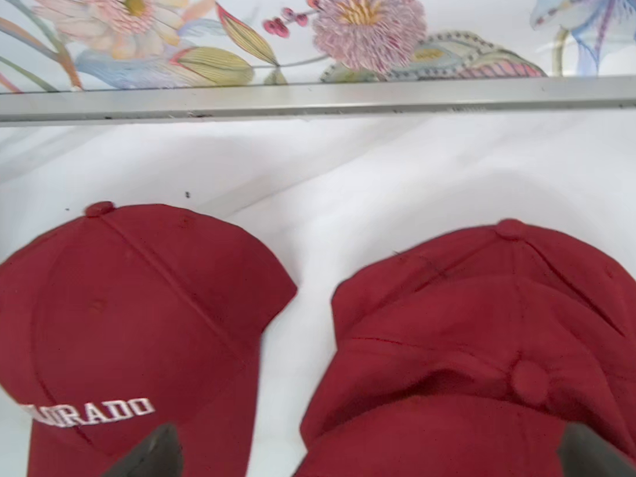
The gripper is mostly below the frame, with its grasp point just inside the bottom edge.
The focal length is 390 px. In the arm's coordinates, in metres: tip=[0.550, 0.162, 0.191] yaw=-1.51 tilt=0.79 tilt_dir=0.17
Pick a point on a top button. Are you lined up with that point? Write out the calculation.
Top button: at (97, 208)
Spot straight below the gripper: (388, 418)
Error right in the image ≈ -0.170 m
Error up in the image ≈ 0.100 m
Image right, in the arm's axes = (cos(yaw), sin(yaw)) = (cos(-1.51), sin(-1.51)) = (0.061, -0.998)
Image up, in the arm's axes = (-sin(yaw), cos(yaw)) = (0.998, 0.061)
Move = error right × image right + error up × image up = -0.170 × (0.061, -0.998) + 0.100 × (0.998, 0.061) = (0.089, 0.176) m
Goal = tip + move = (0.550, 0.162) + (0.089, 0.176) = (0.639, 0.338) m
Distance to move = √(0.089² + 0.176²) = 0.197 m
Lined up (within 0.02 m)? 0.197 ≥ 0.02, so no
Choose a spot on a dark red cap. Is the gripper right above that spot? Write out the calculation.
Dark red cap: at (511, 247)
Spot straight below the gripper: (388, 418)
Error right in the image ≈ 0.063 m
Error up in the image ≈ 0.075 m
Image right, in the arm's axes = (cos(yaw), sin(yaw)) = (cos(-1.51), sin(-1.51)) = (0.061, -0.998)
Image up, in the arm's axes = (-sin(yaw), cos(yaw)) = (0.998, 0.061)
Move = error right × image right + error up × image up = 0.063 × (0.061, -0.998) + 0.075 × (0.998, 0.061) = (0.079, -0.058) m
Goal = tip + move = (0.550, 0.162) + (0.079, -0.058) = (0.629, 0.104) m
Distance to move = √(0.079² + (-0.058)²) = 0.098 m
Lined up (within 0.02 m)? 0.098 ≥ 0.02, so no
